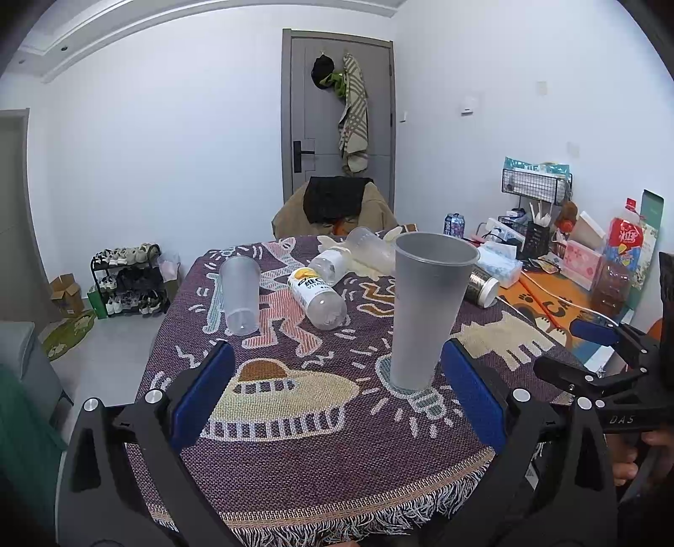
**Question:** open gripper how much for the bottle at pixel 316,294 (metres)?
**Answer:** 0.056 metres.

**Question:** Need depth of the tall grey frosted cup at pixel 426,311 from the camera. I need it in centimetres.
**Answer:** 23.4 centimetres.

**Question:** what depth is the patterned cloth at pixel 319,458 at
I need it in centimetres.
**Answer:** 21.3 centimetres.

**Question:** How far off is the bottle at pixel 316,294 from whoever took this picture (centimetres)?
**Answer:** 40.8 centimetres.

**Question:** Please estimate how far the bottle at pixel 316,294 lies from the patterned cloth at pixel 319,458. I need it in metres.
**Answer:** 0.249 metres.

